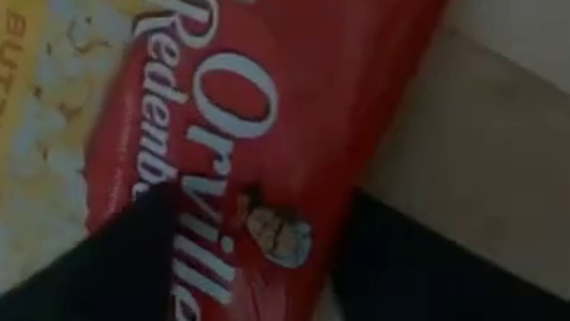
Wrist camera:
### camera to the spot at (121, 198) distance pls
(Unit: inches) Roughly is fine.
The spot at (121, 198) sits about 4 in away.

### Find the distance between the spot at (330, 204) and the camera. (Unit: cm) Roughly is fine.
About 9 cm.

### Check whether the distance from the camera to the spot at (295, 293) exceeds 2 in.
yes

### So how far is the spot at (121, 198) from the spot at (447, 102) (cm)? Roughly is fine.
They're about 6 cm apart.

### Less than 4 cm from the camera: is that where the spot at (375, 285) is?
no

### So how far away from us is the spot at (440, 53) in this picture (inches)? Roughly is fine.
It's about 4 in away.

